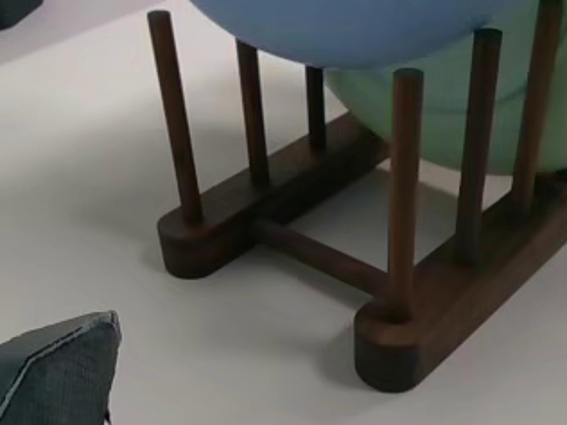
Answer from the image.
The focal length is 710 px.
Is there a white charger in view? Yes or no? no
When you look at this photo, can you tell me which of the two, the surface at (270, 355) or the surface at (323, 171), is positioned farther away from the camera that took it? the surface at (323, 171)
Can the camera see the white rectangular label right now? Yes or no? no
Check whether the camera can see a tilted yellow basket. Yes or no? no
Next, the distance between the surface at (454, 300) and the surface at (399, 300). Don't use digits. one inch
